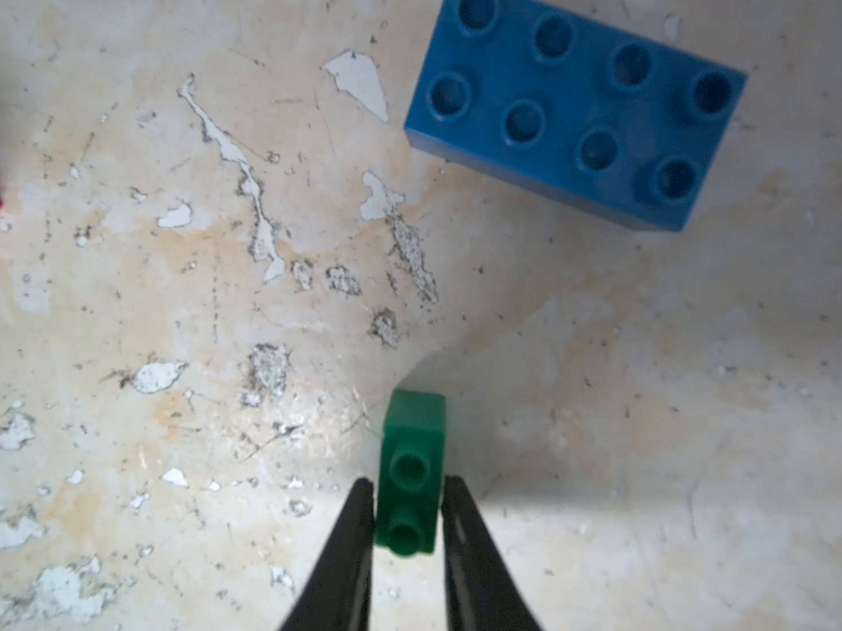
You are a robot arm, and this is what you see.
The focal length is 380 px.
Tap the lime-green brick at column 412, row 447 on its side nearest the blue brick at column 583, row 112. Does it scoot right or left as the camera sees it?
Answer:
Left.
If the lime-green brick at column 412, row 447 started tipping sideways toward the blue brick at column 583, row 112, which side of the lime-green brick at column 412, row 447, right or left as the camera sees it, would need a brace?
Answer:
Right.
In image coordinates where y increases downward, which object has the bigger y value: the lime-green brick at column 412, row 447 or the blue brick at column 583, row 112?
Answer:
The lime-green brick.
